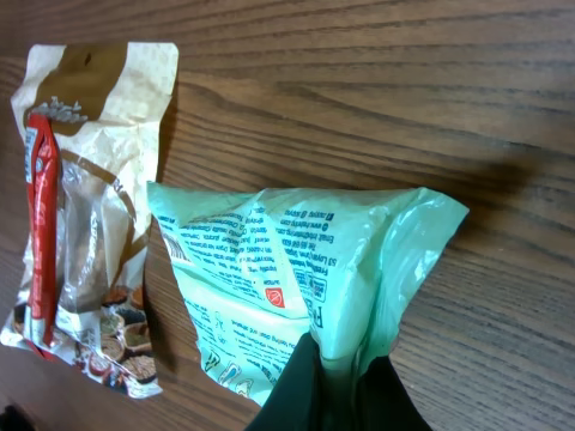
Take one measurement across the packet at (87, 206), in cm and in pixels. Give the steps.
Physical size ≈ 21.4 cm
Edge pixels: (79, 367), (96, 44)
Size in pixels = √((96 − 79)² + (367 − 44)²) = 323 px
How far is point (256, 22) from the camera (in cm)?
17.6
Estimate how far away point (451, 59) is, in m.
0.137
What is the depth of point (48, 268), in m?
0.237
